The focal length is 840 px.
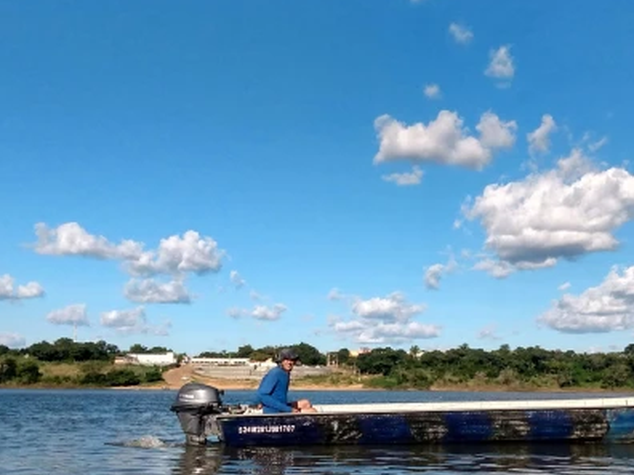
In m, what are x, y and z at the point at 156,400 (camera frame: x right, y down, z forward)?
(-14.08, 14.52, 75.01)

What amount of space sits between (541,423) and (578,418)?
84cm

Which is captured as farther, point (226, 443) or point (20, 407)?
point (20, 407)

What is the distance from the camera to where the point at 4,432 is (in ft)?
83.8

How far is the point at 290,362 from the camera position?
53.0ft

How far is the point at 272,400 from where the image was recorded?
16.6m

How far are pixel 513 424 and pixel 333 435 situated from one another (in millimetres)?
3633

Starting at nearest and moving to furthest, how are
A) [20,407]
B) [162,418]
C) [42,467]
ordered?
[42,467] → [162,418] → [20,407]

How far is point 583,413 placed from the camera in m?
16.5

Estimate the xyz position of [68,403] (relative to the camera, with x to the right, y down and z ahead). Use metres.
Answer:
(-16.19, 11.03, 56.36)

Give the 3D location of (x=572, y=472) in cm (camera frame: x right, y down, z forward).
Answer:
(419, 387, 1317)

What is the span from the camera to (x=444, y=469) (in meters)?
13.9

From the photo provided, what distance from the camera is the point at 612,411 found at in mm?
16592

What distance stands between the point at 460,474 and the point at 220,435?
17.5 feet

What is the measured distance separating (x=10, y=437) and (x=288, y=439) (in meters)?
10.6

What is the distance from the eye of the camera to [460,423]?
53.7ft

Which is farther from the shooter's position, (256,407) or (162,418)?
(162,418)

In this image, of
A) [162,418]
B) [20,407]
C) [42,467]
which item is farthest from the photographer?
[20,407]

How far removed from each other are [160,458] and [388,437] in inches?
179

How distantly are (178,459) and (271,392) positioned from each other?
2.18 m

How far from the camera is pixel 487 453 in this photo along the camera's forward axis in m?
16.3

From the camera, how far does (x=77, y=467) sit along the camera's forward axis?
15242mm
